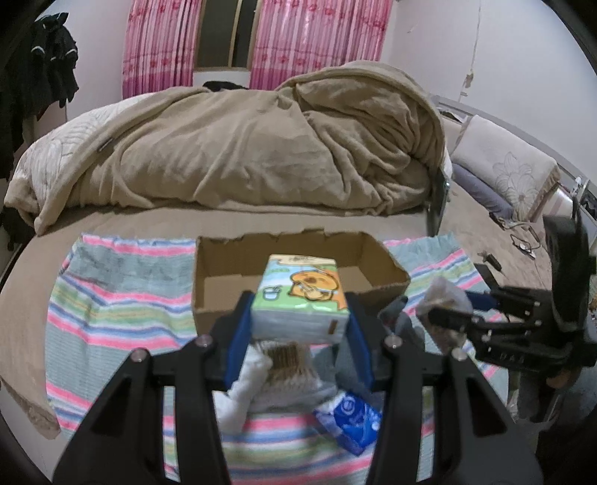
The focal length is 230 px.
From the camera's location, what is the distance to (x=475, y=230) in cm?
65.3

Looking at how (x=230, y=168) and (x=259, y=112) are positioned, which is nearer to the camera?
(x=230, y=168)

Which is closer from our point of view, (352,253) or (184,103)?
(352,253)

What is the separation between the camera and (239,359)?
0.254 ft

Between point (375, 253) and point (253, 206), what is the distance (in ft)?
0.935

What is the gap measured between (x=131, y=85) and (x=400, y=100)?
288.8cm

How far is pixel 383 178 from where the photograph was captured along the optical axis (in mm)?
553

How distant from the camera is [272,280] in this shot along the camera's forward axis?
0.382 ft

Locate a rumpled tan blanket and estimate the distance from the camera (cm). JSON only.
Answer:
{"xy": [243, 149], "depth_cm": 43.7}

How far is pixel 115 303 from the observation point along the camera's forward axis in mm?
245

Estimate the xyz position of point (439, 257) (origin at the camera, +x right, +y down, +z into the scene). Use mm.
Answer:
(324, 36, 447)

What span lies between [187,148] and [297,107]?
1.070 ft

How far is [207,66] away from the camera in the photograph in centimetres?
197.6

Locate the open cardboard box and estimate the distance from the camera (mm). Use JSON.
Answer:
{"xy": [388, 267], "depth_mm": 301}

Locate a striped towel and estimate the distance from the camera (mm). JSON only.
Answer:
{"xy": [123, 295], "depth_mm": 263}

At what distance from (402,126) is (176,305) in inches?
23.75

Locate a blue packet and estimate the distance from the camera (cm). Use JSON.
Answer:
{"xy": [353, 420], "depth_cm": 17.0}

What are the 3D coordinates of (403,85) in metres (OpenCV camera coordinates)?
(0.252, -0.368, 0.403)

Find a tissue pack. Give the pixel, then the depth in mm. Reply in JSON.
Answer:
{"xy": [301, 295], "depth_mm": 105}

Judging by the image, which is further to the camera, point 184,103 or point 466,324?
point 184,103

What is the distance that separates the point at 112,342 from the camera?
19.9 centimetres

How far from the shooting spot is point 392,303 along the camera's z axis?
25.0cm
